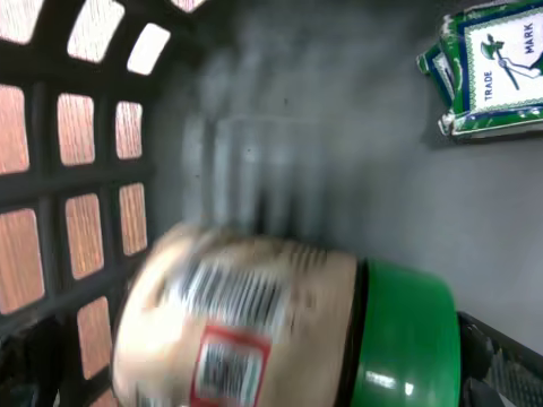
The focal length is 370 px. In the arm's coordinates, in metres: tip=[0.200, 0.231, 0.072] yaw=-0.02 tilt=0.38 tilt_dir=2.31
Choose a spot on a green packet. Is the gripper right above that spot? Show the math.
Green packet: at (529, 49)
Where the gripper would land: (252, 334)
Offset right in the image ≈ 0.063 m
Offset up in the image ≈ 0.072 m
Image right, in the arm's axes = (cos(yaw), sin(yaw)) = (cos(-0.02), sin(-0.02)) = (1.000, -0.020)
Image up, in the arm's axes = (-sin(yaw), cos(yaw)) = (0.020, 1.000)
Move = offset right × image right + offset up × image up = 0.063 × (1.000, -0.020) + 0.072 × (0.020, 1.000) = (0.064, 0.071) m
Goal = tip + move = (0.200, 0.231) + (0.064, 0.071) = (0.264, 0.302) m
Length of the move = √(0.064² + 0.071²) = 0.096 m
Lined up (within 0.02 m)? 0.096 ≥ 0.02, so no
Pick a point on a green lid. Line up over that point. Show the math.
Green lid: at (408, 366)
Where the gripper would land: (252, 334)
Offset right in the image ≈ 0.036 m
Offset up in the image ≈ 0.005 m (measured parallel to the ground, though from here the point appears below the landing spot)
Image right, in the arm's axes = (cos(yaw), sin(yaw)) = (cos(-0.02), sin(-0.02)) = (1.000, -0.020)
Image up, in the arm's axes = (-sin(yaw), cos(yaw)) = (0.020, 1.000)
Move = offset right × image right + offset up × image up = 0.036 × (1.000, -0.020) + 0.005 × (0.020, 1.000) = (0.036, 0.004) m
Goal = tip + move = (0.200, 0.231) + (0.036, 0.004) = (0.236, 0.235) m
Length of the move = √(0.036² + 0.004²) = 0.036 m
Lined up before the move (within 0.02 m)? 0.036 ≥ 0.02, so no
